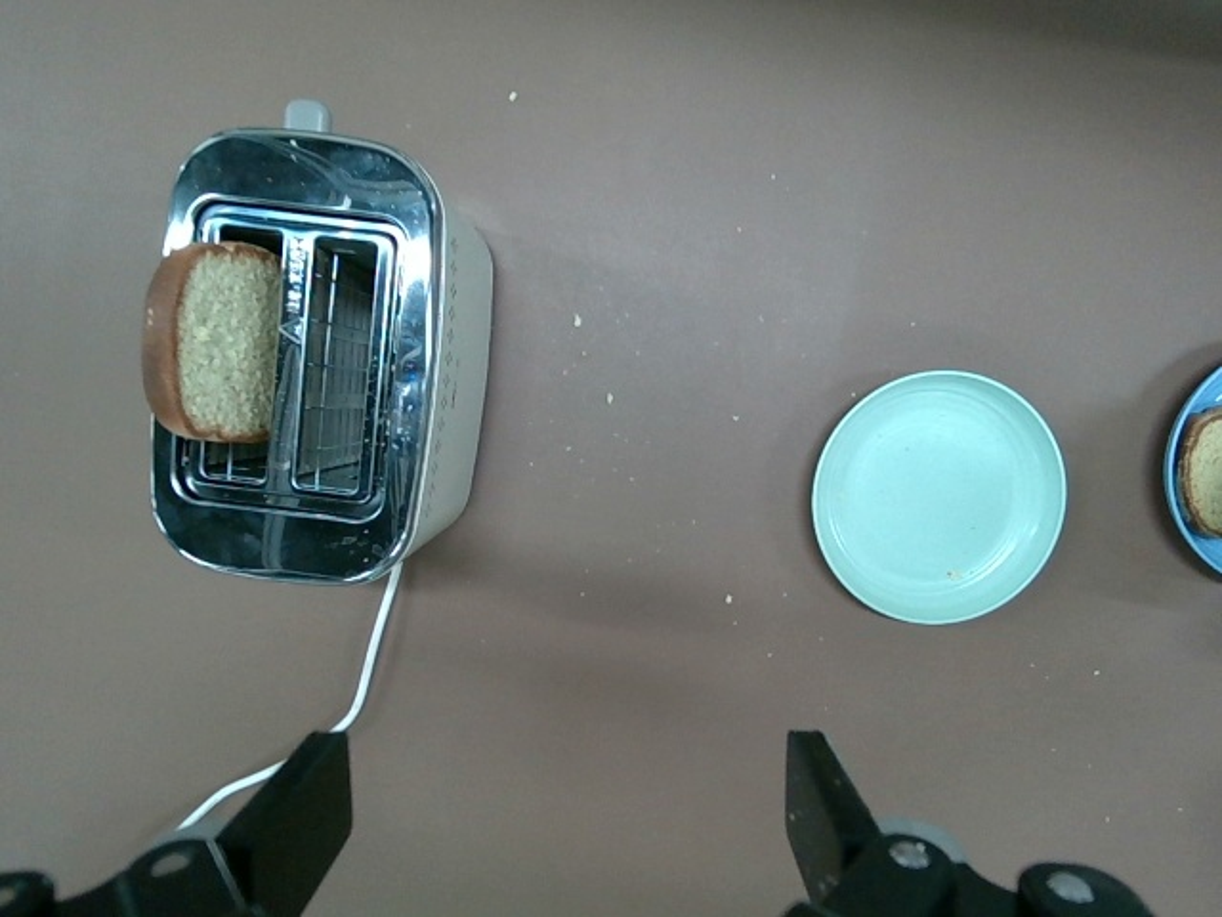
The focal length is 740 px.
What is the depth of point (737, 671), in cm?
60.8
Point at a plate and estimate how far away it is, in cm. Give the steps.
Pixel: (940, 476)
Opposite edges: (812, 497), (1064, 497)
Apparent size = 1064 − 812 = 252 px
True size ≈ 19.6 cm
Depth = focal length × true size ÷ apparent size = 740 × 19.6 ÷ 252 = 57.6 cm
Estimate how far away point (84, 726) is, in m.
0.614
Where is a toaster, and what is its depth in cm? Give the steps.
Pixel: (363, 472)
Opposite edges: (309, 581), (335, 133)
Apparent size = √((335 − 309)² + (581 − 133)²) = 449 px
True size ≈ 24.6 cm
Depth = focal length × true size ÷ apparent size = 740 × 24.6 ÷ 449 = 40.5 cm
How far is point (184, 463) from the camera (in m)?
0.410
